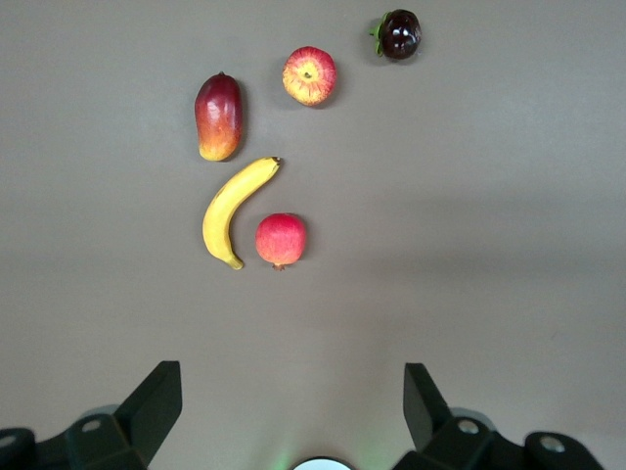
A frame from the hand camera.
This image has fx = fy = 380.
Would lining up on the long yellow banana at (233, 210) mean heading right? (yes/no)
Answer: no
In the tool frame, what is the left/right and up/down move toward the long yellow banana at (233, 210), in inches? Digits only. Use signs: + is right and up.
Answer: [-4.6, 2.8]
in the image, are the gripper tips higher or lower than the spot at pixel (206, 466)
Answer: higher
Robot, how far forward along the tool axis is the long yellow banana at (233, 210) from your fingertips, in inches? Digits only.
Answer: 16.8
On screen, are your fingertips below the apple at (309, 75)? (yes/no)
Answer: yes
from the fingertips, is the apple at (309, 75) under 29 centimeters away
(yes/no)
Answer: no
